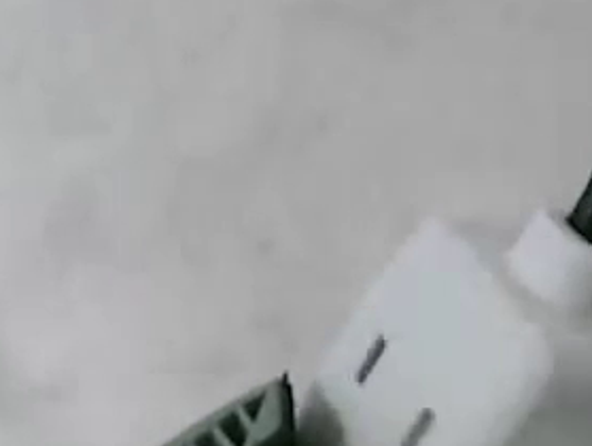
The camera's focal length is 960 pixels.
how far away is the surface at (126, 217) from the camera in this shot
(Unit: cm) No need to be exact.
About 14 cm

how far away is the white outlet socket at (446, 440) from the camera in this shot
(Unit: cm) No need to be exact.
About 11 cm

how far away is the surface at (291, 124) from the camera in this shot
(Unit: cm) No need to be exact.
About 12 cm

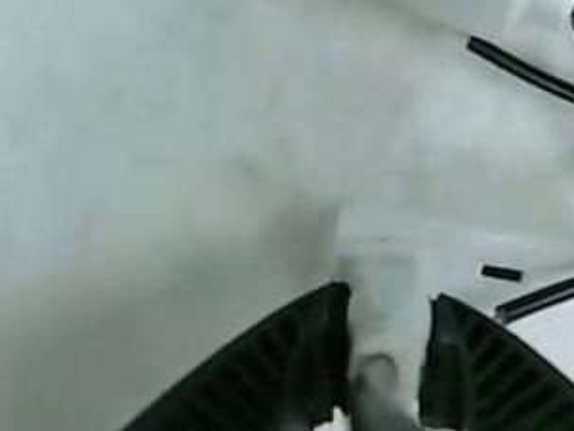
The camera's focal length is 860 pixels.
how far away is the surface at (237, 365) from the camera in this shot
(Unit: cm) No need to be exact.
About 12 cm

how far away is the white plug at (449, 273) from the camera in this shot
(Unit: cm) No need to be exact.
About 14 cm

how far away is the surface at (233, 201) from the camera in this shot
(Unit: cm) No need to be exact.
About 17 cm

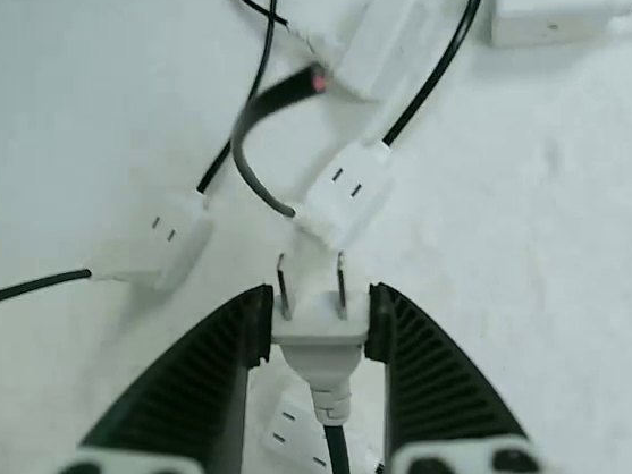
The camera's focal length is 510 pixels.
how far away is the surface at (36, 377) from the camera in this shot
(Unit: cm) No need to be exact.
About 32 cm

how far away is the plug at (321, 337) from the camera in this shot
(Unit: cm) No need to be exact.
About 12 cm

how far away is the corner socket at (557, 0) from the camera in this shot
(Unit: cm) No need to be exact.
About 20 cm

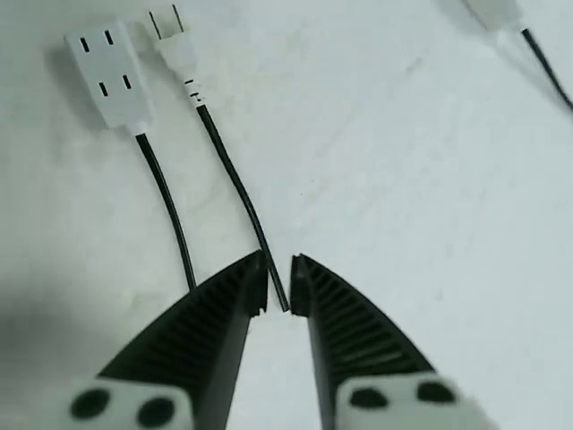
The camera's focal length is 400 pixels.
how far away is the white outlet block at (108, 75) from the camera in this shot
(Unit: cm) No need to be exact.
About 20 cm

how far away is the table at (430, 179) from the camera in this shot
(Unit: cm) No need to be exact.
About 26 cm

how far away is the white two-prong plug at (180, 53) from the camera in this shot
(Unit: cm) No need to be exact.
About 22 cm

